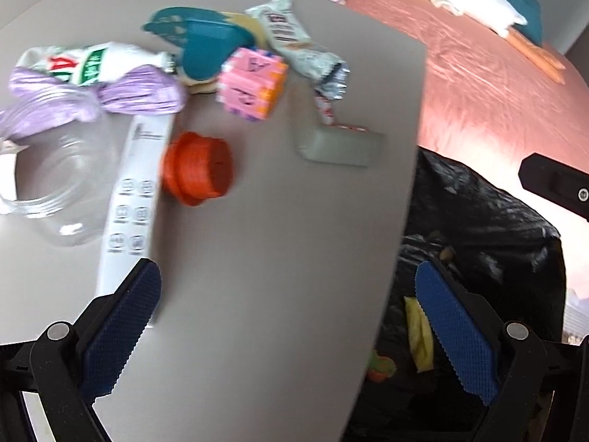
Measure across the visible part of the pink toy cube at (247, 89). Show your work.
True size ≈ 5.4 cm
Edge pixels: (236, 114), (265, 50)
Size in pixels = sqrt((265 - 236)^2 + (114 - 50)^2) = 70 px
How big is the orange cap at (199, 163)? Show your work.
True size ≈ 4.1 cm
Edge pixels: (189, 205), (206, 136)
Size in pixels = sqrt((206 - 189)^2 + (205 - 136)^2) = 71 px
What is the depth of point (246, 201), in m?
0.212
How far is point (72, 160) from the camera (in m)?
0.196
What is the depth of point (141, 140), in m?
0.185
